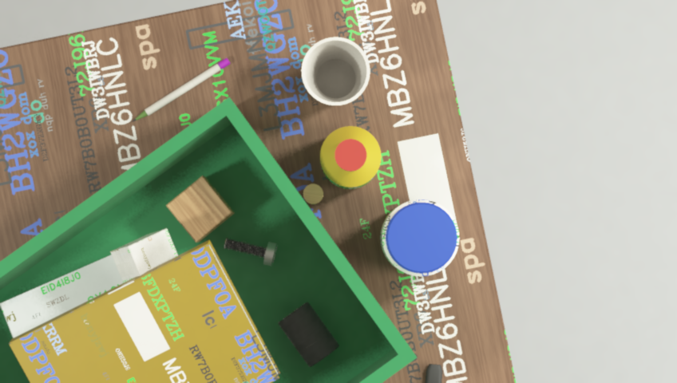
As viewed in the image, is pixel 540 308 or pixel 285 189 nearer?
pixel 285 189

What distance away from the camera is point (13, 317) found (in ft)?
6.401

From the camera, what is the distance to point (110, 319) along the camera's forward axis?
1866 mm

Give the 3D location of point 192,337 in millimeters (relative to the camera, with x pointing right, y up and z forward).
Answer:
(-137, -137, 1868)

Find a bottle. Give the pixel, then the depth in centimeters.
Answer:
(350, 157), 186.8 centimeters

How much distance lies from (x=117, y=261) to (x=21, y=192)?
0.520ft

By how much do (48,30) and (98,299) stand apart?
1051 millimetres

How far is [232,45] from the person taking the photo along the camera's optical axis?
1.992 m

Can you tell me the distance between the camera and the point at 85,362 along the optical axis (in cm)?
187.4

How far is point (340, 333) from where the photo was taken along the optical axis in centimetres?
198.2

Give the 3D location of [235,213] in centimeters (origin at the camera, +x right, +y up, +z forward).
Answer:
(-10.3, -2.2, 198.5)

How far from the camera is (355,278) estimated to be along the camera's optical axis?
73.47 inches

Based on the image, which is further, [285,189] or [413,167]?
[413,167]

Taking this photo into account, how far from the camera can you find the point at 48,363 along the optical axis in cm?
187.4

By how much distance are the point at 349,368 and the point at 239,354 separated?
15.4cm

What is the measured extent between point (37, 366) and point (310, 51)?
15.47 inches

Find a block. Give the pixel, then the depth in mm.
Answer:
[199,209], 1939 mm

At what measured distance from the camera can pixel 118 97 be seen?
1991 mm

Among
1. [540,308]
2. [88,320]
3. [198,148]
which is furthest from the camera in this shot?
[540,308]
